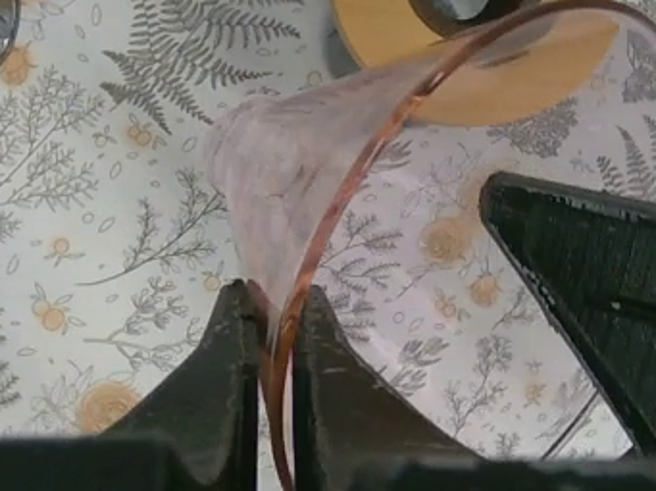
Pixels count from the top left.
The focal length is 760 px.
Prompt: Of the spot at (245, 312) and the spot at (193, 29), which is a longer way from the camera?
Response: The spot at (193, 29).

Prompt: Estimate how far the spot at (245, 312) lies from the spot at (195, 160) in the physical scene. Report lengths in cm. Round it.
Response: 32 cm.

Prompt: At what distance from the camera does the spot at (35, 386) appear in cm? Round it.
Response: 43 cm.

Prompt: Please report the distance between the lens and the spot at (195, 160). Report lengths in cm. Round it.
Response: 44 cm.

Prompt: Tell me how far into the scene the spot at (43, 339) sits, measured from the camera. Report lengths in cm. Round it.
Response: 43 cm.

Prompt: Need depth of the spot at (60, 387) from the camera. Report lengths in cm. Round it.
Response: 43 cm.

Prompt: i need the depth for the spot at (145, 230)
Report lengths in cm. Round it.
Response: 44 cm.

